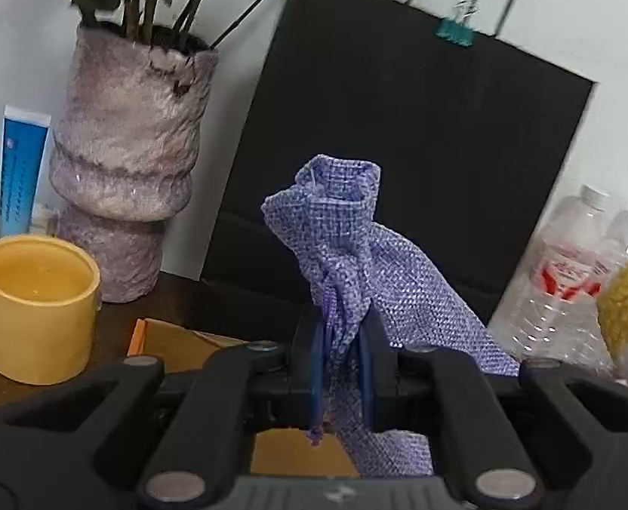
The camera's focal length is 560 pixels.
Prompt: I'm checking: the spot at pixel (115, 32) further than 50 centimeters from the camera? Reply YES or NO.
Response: NO

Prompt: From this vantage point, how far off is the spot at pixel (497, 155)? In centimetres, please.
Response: ~42.4 centimeters

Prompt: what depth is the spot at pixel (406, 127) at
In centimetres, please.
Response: ~42.0 centimeters

